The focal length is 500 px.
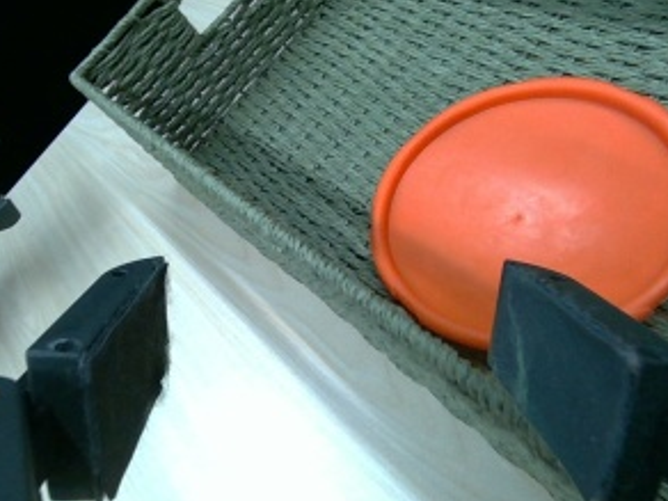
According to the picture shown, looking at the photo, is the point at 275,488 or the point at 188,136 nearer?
the point at 275,488

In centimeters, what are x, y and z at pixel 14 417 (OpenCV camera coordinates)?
(-4.0, 2.1, 5.8)

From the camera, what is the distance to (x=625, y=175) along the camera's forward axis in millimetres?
242

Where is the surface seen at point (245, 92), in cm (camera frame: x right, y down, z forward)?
(-7.3, -13.1, 40.7)

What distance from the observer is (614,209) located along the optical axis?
238 mm

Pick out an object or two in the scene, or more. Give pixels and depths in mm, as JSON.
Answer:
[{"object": "disc", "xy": [547, 193], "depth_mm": 253}]

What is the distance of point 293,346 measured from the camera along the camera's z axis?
0.294 metres

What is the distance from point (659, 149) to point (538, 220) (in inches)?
2.28

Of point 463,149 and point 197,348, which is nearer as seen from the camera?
point 463,149

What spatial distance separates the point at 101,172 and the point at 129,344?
44.6 cm

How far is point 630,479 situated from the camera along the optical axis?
0.073 meters

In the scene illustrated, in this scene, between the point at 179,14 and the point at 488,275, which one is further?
the point at 179,14

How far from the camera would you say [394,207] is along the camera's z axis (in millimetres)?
276

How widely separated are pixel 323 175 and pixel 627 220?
0.577 feet

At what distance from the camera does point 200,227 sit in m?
0.373

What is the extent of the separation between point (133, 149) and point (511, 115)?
1.120 ft

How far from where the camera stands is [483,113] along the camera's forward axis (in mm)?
283

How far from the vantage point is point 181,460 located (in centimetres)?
29.0
